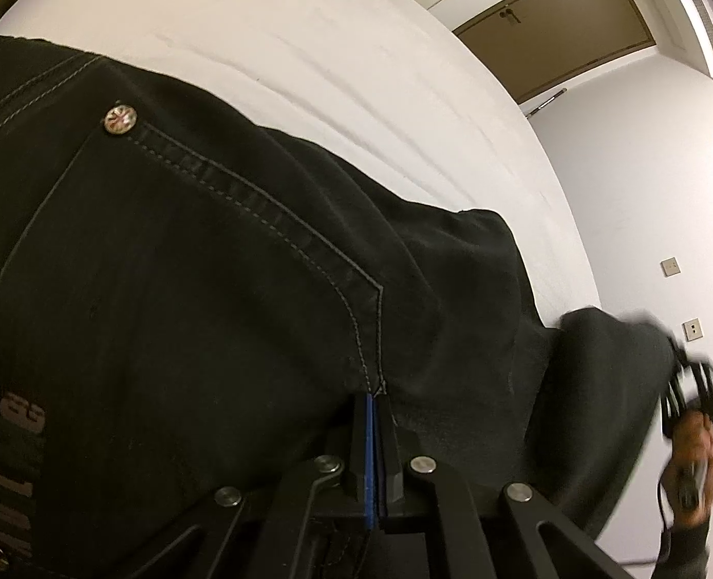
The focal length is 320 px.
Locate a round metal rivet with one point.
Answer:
[120,118]

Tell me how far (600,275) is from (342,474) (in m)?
1.87

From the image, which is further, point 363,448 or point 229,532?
point 363,448

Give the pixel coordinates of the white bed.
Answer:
(364, 58)

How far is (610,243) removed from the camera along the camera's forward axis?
4.515 ft

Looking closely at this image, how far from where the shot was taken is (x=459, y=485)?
64 mm

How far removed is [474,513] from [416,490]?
19 millimetres

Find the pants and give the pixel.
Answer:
(184, 284)

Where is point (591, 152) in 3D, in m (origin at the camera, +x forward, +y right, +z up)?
(1.645, 1.649, 1.031)

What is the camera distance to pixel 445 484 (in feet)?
0.21

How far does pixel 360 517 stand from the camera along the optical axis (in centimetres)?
5.9

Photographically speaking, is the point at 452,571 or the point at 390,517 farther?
the point at 390,517

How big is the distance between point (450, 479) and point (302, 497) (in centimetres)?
3.7

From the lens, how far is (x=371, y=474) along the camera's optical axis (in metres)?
0.07

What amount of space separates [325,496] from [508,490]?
46 millimetres

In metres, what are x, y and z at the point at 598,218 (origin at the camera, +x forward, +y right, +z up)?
(1.482, 1.453, 0.468)

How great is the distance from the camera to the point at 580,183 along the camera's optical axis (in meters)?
1.66

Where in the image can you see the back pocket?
(210, 253)

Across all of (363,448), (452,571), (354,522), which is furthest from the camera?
(363,448)

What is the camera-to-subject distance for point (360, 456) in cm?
7.9

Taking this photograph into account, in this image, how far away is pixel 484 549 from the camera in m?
0.04
